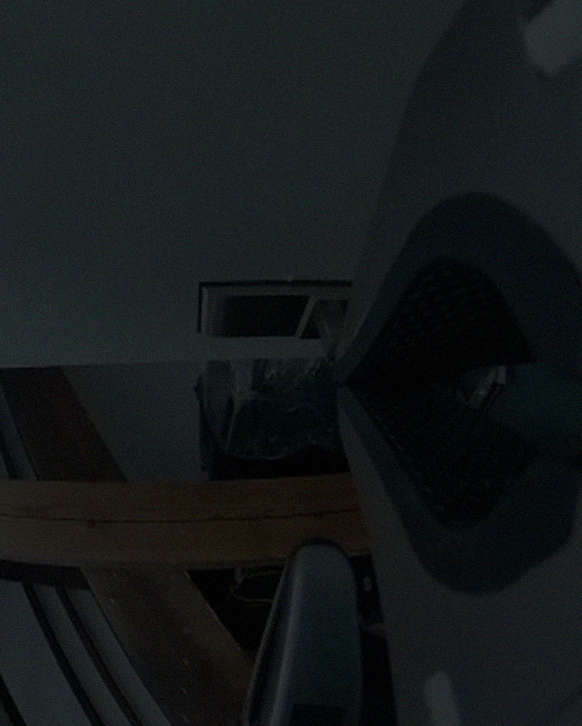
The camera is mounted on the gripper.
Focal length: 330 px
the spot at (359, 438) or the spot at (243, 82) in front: the spot at (359, 438)
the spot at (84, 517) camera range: 458 millimeters
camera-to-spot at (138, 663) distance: 440 millimeters
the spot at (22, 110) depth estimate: 118 millimeters
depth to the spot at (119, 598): 495 millimeters
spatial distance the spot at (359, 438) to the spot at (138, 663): 700 millimeters
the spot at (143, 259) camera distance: 237 millimeters
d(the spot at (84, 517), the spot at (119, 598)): 201 millimeters
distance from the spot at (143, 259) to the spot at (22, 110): 136 millimeters
